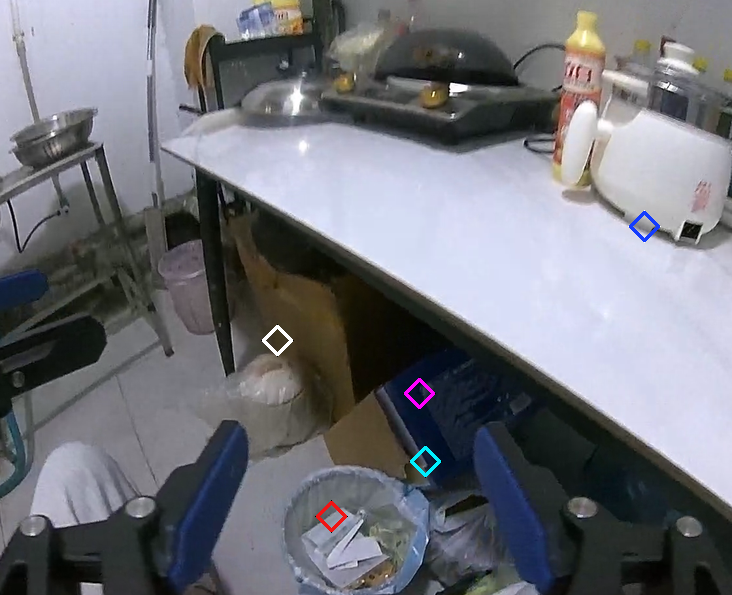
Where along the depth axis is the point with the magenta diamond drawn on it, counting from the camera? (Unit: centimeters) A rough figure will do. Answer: About 58 cm
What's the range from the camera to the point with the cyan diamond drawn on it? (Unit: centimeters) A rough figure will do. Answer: About 54 cm
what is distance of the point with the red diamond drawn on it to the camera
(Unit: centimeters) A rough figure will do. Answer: About 66 cm
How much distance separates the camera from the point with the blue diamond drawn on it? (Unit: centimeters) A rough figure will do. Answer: About 38 cm
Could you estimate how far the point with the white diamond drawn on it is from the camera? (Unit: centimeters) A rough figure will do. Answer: About 110 cm
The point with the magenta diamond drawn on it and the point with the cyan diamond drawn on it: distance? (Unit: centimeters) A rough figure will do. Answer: About 10 cm
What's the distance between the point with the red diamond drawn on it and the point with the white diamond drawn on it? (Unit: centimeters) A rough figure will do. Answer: About 55 cm
